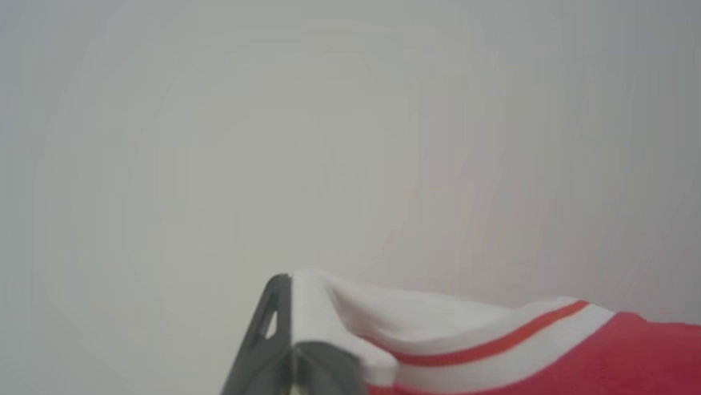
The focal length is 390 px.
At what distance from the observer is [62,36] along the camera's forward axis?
278mm

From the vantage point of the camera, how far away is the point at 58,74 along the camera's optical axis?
10.77 inches

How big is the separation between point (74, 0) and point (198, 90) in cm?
12.6

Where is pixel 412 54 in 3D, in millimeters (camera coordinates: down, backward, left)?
(-110, -312, -46)

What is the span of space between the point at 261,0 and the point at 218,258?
7.89 inches

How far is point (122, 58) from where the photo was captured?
0.278 m

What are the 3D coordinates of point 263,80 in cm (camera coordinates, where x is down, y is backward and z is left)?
(-8.7, -28.7, 6.4)

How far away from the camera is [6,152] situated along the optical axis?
270 millimetres

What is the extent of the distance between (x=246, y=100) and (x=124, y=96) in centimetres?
9.2

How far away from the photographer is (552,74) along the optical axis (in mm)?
337

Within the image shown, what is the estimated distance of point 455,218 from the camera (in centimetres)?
33.1

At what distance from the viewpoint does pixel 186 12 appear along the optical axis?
0.281 meters

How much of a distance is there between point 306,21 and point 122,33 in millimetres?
140

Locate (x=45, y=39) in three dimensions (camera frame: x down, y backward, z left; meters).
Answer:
(-0.124, -0.277, 0.236)

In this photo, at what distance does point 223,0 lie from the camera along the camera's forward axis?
287 mm

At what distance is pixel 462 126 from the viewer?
1.091 feet
